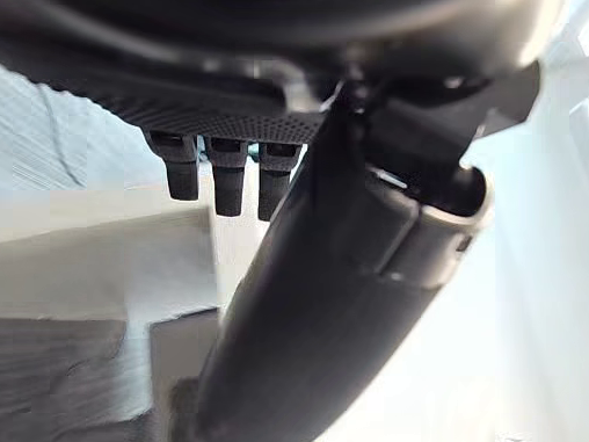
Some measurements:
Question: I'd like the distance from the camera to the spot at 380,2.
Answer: 4 centimetres

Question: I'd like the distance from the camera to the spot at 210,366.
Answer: 9 centimetres

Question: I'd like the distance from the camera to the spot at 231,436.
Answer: 8 centimetres

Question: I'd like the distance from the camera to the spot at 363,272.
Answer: 6 centimetres

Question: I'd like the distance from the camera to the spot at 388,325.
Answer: 7 centimetres

